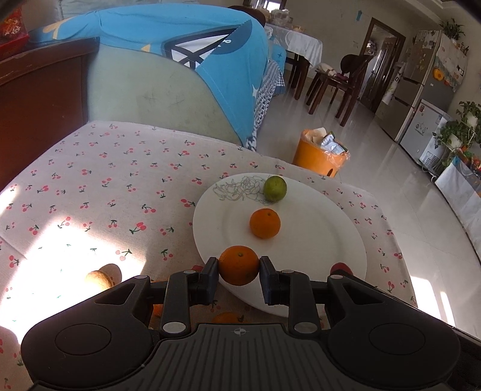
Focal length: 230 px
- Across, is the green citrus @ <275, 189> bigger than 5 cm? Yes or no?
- no
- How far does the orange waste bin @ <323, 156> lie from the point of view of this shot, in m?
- 0.701 m
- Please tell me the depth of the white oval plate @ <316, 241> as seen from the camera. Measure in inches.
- 9.9 in
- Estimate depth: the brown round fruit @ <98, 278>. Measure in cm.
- 14.3 cm
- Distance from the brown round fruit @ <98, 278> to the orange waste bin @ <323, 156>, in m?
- 0.715 m
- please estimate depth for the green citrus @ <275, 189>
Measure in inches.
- 10.6 in
